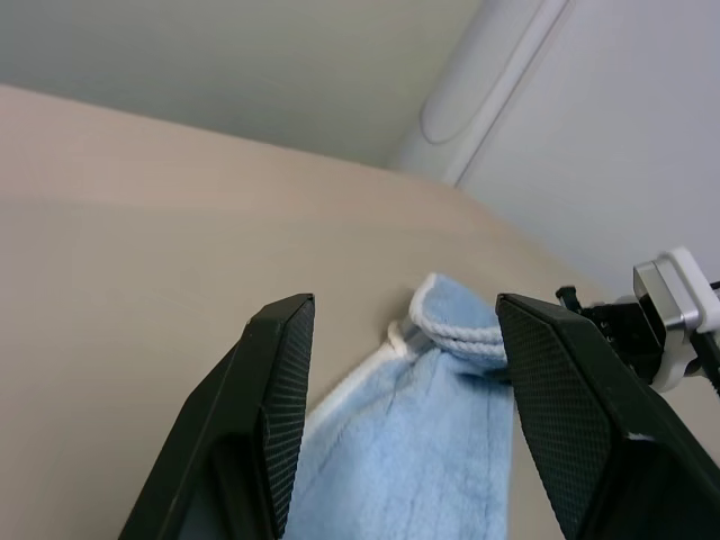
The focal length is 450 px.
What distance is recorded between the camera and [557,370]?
7.2cm

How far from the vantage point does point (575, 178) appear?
0.84 m

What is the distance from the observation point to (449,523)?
0.21 metres

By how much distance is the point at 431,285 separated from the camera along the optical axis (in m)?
0.34

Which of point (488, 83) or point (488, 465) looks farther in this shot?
point (488, 83)

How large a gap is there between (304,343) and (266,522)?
34mm

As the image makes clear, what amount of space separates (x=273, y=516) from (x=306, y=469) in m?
0.15

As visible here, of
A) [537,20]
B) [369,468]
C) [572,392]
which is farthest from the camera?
[537,20]

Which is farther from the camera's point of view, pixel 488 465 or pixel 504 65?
pixel 504 65

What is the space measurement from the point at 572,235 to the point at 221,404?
89.8cm

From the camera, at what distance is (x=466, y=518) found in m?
0.22

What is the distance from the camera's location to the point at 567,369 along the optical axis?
0.07 metres

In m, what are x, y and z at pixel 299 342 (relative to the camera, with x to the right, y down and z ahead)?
(-0.012, 0.014, 0.086)

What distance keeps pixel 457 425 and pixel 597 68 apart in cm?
82.2

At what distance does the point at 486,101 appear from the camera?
3.088 ft

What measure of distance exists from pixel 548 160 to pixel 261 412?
0.93 metres

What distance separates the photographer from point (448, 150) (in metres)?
1.02

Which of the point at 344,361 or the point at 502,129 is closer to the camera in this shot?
the point at 344,361

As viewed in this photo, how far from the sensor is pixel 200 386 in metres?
0.07

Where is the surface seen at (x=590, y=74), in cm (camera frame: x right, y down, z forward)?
(43.2, -37.2, 82.5)

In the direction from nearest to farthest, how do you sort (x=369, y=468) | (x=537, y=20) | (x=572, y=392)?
(x=572, y=392), (x=369, y=468), (x=537, y=20)

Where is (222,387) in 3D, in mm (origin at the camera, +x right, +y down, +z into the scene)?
(-20, 17, 66)

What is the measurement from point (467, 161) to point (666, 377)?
2.586 ft
